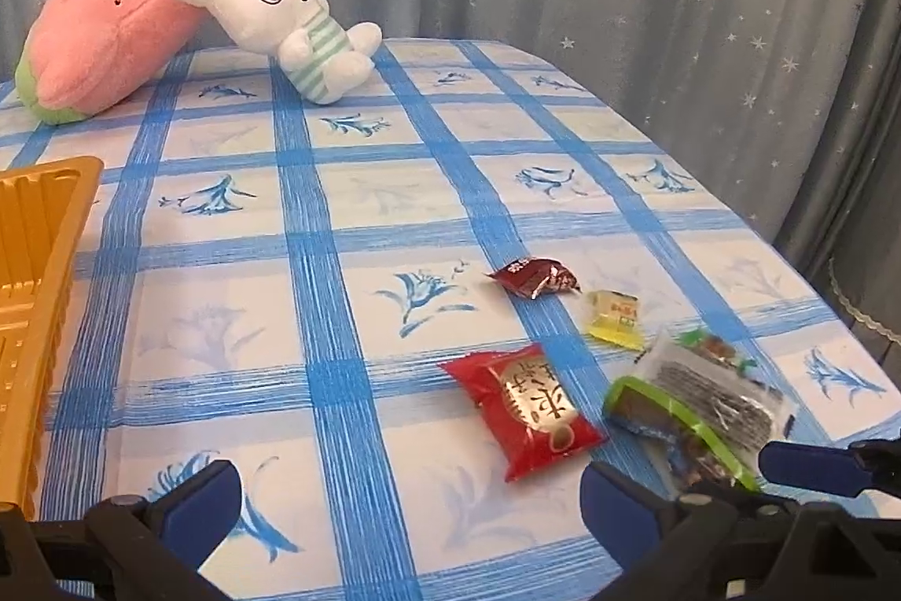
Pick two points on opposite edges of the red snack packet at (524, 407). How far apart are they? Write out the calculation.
Physical size ≈ 5.4 cm
Endpoints: (493, 351), (555, 460)
Apparent size = √((555 - 493)² + (460 - 351)²) = 125 px
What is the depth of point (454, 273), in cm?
33.5
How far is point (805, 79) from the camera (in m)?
0.860
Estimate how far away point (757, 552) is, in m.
0.077
